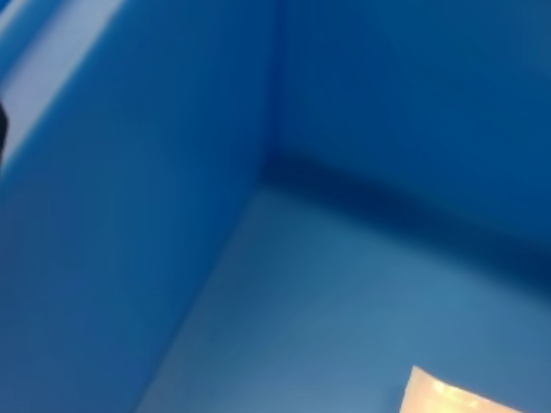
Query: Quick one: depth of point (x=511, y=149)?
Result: I'd say 0.245 m.
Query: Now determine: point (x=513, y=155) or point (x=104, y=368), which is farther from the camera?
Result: The more distant is point (x=513, y=155).
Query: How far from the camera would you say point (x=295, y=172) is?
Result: Roughly 0.283 m from the viewpoint.
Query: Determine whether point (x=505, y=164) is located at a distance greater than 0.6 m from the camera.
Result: No.
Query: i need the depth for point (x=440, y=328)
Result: Roughly 0.259 m from the viewpoint.
